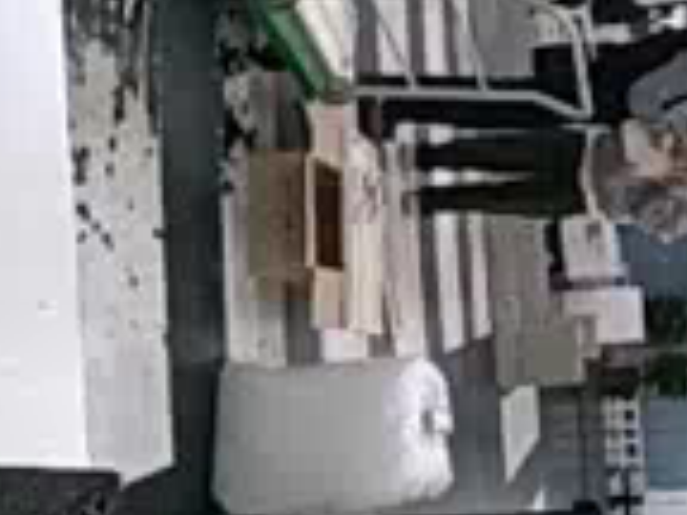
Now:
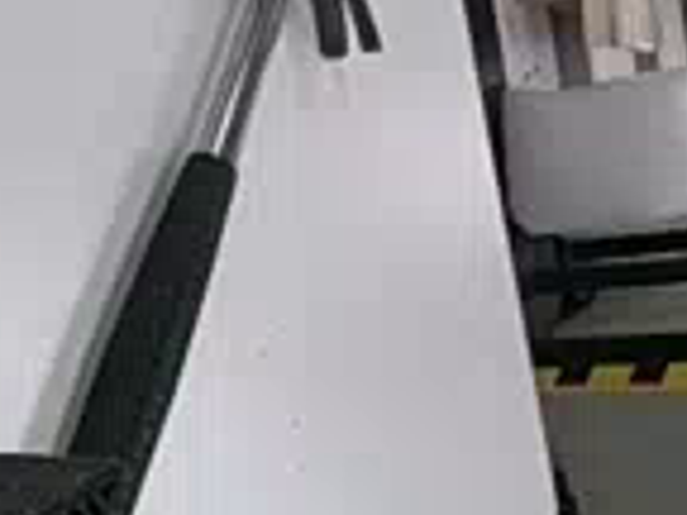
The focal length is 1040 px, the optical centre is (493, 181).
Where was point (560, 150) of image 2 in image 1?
[272, 430]
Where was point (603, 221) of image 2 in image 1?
[308, 507]
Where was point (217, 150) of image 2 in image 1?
out of view
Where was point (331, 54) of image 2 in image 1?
out of view
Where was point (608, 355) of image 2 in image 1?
out of view
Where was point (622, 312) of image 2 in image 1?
out of view
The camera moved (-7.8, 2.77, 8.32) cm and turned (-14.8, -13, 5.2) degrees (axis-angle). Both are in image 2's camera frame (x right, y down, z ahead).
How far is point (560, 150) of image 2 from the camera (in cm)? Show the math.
Same point in image 1: (272, 430)
Lens distortion: small
Corrected for the turn = (272, 430) rotated by (14.8, 13, -5.2) degrees = (525, 161)
Disparity in x = 525 - 560 = -35 px
Pixels from centre = 525 - 493 = 32 px
Depth = (focal length * move right - pixels from centre * move ahead) / disparity = (1040 * (-7.8) - 32 * 8.32) / (-35) = (-8112 - 266.24) / (-35) = -8378.24 / (-35) = 239.4 cm
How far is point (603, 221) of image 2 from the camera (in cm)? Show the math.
Same point in image 1: (308, 507)
Lens distortion: small
Corrected for the turn = (308, 507) rotated by (14.8, 13, -5.2) degrees = (567, 230)
Disparity in x = 567 - 603 = -36 px
Pixels from centre = 567 - 493 = 74 px
Depth = (focal length * move right - pixels from centre * move ahead) / disparity = (1040 * (-7.8) - 74 * 8.32) / (-36) = (-8112 - 615.68) / (-36) = -8727.68 / (-36) = 242.4 cm
